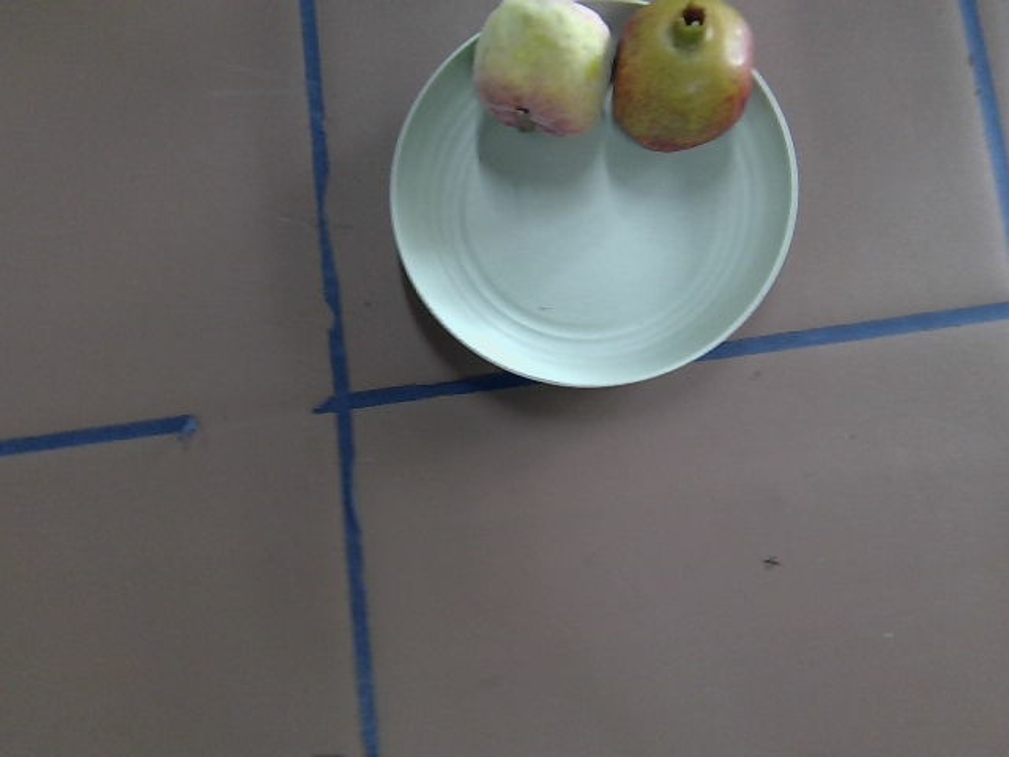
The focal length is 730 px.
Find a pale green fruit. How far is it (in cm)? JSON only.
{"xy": [544, 51], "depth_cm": 36.9}
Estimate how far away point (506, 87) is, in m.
0.380
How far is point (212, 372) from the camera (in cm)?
44.5
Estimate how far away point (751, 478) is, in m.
0.423
